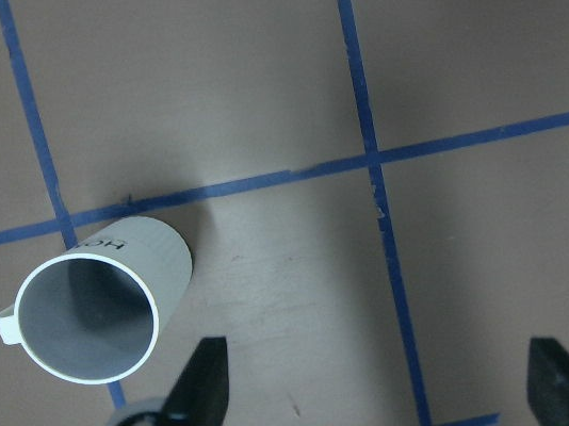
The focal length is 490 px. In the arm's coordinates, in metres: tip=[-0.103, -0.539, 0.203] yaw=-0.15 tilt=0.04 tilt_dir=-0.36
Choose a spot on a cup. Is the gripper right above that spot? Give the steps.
Cup: pixel (88, 314)
Where the gripper would land: (342, 211)
Gap right in the image ≈ -0.184 m
Gap up in the image ≈ -0.063 m
Image right, in the arm's axes = (cos(yaw), sin(yaw)) = (cos(-0.15), sin(-0.15)) = (0.989, -0.149)
Image up, in the arm's axes = (-sin(yaw), cos(yaw)) = (0.149, 0.989)
Move = gap right * image right + gap up * image up = -0.184 * (0.989, -0.149) + (-0.063) * (0.149, 0.989) = (-0.191, -0.035) m
Goal = tip + move = (-0.103, -0.539) + (-0.191, -0.035) = (-0.294, -0.574) m
Length of the move = sqrt((-0.191)^2 + (-0.035)^2) = 0.194 m
Lined up (within 0.02 m)? 0.194 >= 0.02, so no
